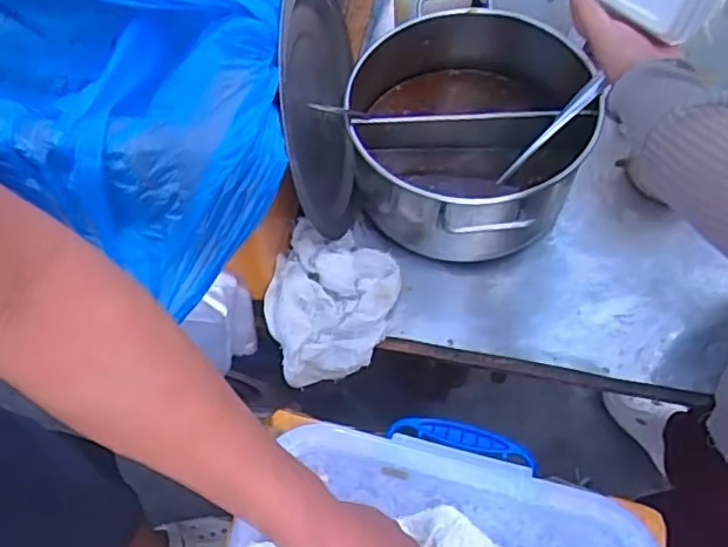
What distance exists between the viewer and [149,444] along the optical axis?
0.387 meters

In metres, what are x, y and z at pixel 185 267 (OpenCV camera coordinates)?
(-0.167, -0.005, 0.610)

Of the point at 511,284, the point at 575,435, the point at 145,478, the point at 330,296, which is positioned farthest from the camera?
the point at 575,435

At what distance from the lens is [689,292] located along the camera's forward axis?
34.84 inches

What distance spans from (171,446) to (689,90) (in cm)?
52.6

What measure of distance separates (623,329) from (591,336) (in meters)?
0.042

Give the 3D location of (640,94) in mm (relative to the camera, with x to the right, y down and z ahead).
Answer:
(245, -159, 608)

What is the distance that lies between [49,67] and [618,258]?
80.6cm

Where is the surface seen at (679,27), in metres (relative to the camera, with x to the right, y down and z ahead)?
(0.276, -0.216, 0.606)

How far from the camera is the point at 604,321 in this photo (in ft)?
2.792

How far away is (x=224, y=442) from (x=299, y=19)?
1.845ft

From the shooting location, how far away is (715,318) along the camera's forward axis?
0.867 m

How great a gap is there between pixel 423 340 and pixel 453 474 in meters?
0.254

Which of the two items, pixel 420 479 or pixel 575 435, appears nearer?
pixel 420 479

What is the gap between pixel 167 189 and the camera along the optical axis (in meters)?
0.584

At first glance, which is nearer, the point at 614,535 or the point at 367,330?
the point at 614,535

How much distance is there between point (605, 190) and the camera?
95.0 centimetres

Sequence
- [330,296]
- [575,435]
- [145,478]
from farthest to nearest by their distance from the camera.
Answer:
1. [575,435]
2. [145,478]
3. [330,296]

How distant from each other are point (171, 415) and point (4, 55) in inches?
27.19

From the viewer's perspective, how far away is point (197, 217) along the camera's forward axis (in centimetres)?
59.3

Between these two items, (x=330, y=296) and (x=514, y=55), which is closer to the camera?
(x=330, y=296)

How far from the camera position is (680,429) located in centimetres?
134.0

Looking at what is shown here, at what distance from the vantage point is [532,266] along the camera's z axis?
0.894 metres
